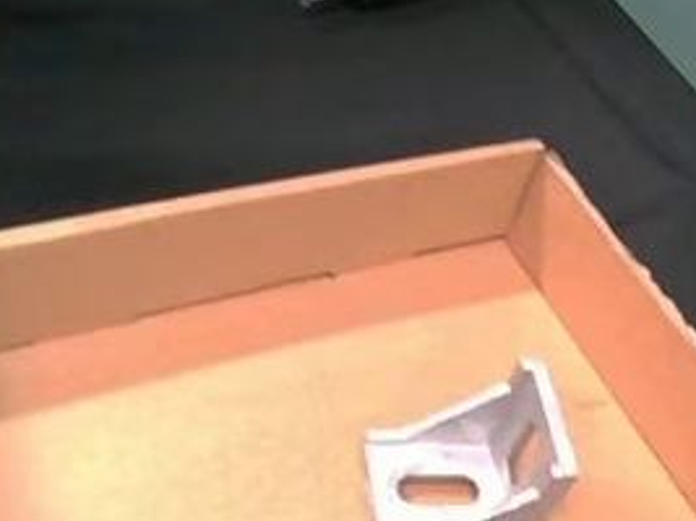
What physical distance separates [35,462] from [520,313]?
0.509 feet

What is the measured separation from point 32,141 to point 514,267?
0.528ft

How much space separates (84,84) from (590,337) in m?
0.188

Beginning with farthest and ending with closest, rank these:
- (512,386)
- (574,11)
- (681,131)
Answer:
(574,11)
(681,131)
(512,386)

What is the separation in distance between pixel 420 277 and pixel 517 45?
0.148m

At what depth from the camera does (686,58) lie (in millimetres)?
812

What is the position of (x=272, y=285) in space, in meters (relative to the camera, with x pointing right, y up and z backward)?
(-0.022, -0.008, -0.311)

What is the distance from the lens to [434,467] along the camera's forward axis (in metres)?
0.273

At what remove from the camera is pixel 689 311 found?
349 mm

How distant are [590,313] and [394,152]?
3.78 inches

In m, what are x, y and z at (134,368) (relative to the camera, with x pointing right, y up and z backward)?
(-0.058, -0.030, -0.281)

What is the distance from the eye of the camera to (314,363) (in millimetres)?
297

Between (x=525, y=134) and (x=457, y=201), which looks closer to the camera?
(x=457, y=201)

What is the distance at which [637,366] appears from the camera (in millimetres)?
303

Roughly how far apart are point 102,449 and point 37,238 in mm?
56

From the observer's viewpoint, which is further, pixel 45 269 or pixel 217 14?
pixel 217 14

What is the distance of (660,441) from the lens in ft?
0.980

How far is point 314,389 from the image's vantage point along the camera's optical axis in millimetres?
290

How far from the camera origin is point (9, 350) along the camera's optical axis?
0.903 ft

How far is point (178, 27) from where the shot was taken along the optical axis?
0.389 meters

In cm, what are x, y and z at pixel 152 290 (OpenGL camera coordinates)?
(-5.4, -0.9, -28.6)

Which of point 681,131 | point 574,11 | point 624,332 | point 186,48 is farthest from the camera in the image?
point 574,11

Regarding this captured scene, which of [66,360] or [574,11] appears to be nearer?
[66,360]
